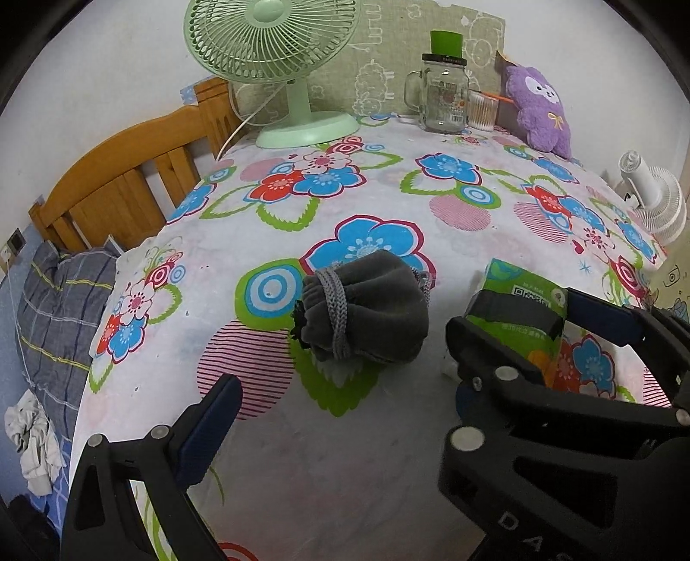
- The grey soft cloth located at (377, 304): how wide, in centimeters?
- 5 centimeters.
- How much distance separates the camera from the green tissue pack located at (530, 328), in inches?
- 4 inches.
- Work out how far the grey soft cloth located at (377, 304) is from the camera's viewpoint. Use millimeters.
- 108 millimeters.
